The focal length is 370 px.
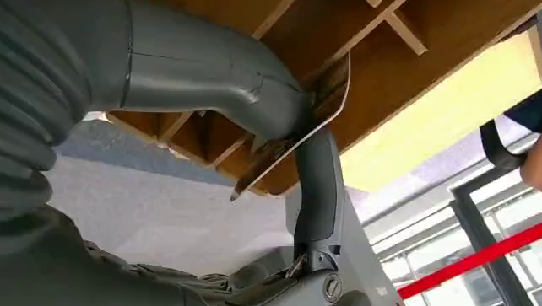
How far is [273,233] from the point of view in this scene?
2.87 metres

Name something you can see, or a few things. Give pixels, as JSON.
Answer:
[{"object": "card", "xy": [333, 94]}]

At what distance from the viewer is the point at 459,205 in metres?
2.76

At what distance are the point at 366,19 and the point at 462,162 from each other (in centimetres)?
264.4

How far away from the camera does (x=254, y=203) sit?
231.6cm

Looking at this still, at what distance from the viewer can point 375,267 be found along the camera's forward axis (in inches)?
45.84

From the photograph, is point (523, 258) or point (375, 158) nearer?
point (375, 158)

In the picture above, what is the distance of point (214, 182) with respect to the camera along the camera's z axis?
1.98m

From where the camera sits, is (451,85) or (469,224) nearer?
(451,85)

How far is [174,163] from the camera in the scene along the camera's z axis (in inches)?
68.43

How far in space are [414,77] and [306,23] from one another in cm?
4.8

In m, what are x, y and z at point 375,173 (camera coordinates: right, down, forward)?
(0.156, 0.030, 0.532)

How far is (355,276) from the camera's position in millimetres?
1089

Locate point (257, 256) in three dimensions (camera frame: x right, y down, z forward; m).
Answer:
(-0.119, 0.934, 3.254)

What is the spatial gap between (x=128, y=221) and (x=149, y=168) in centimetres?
56.4

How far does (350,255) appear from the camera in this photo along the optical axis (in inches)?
44.70

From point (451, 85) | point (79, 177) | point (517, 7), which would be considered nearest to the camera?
point (517, 7)
